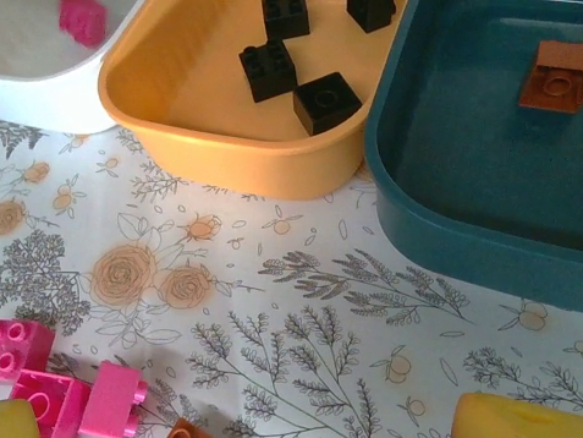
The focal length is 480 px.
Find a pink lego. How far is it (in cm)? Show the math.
Pixel: (120, 389)
Edge pixels: (106, 436), (125, 367)
Span in pixels = √((125 - 106)² + (436 - 367)²) = 72 px
Physical span ≈ 3.1 cm
Depth = focal length · physical span / span in pixels = 480 · 3.1 / 72 = 20.7 cm
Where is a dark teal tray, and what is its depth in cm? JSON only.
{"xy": [502, 196], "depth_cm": 25.6}
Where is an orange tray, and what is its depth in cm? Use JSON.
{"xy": [171, 83], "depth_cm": 33.5}
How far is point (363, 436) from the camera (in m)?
0.216
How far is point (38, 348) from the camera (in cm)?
25.7
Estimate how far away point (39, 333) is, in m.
0.259
